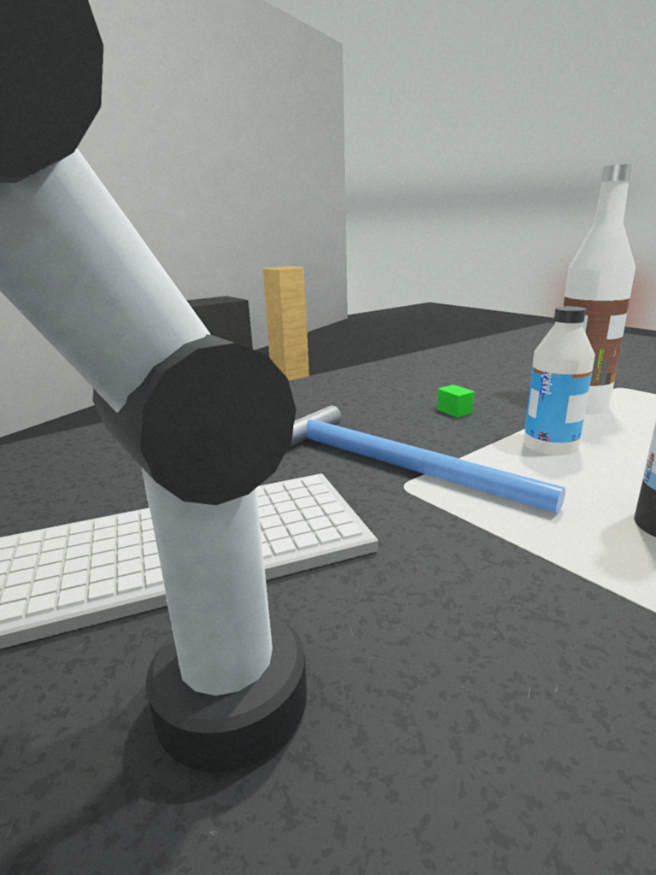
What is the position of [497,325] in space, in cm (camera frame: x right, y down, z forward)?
(166.2, -110.1, 502.2)

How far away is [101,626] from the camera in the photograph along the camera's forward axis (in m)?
0.350

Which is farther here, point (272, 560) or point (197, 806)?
point (272, 560)

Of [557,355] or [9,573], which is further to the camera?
[557,355]

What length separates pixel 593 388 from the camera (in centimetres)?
67.5

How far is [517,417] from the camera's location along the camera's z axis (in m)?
0.693

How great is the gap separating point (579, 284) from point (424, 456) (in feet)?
1.063

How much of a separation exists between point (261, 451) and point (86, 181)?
11.0cm

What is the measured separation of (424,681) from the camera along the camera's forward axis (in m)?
0.300

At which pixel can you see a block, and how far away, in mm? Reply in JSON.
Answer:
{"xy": [455, 401], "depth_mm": 694}

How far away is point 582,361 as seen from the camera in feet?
1.756

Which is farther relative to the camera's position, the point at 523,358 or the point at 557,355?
the point at 523,358

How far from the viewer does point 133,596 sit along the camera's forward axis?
35.7cm

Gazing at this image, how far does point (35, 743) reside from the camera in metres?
0.271

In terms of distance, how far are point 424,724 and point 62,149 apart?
0.295 meters

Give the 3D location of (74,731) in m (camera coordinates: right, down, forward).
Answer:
(-0.137, 0.159, 0.277)

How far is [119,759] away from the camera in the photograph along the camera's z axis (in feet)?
0.859

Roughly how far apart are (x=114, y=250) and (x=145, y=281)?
1.4 cm
